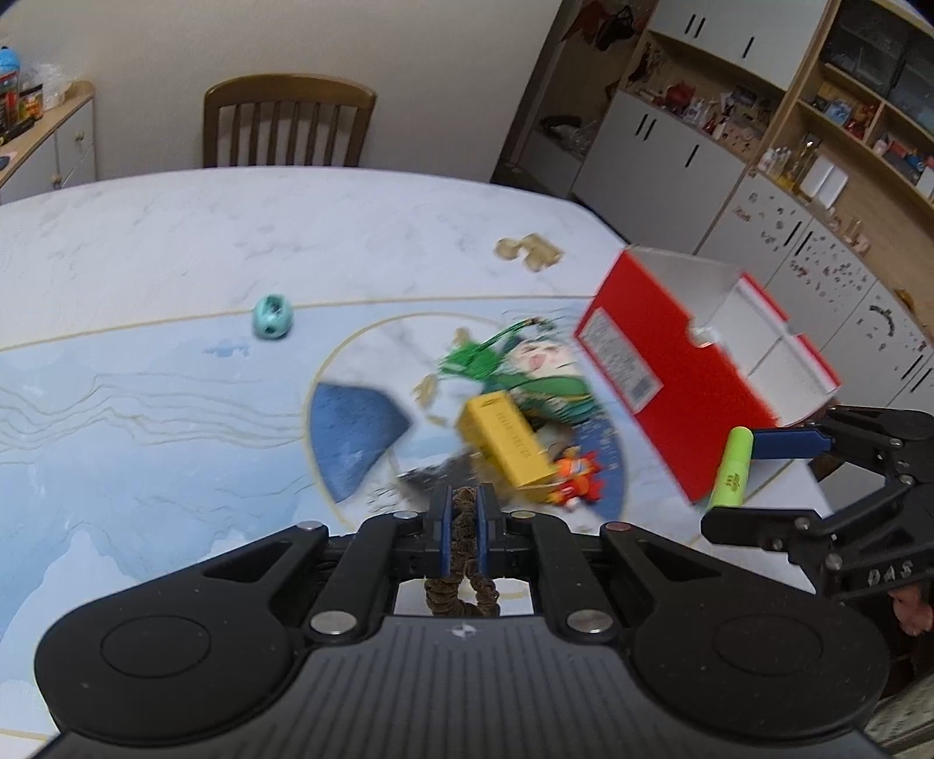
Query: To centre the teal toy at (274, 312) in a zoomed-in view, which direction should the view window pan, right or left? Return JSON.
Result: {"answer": "left"}
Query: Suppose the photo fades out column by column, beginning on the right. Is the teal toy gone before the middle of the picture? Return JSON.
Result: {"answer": "no"}
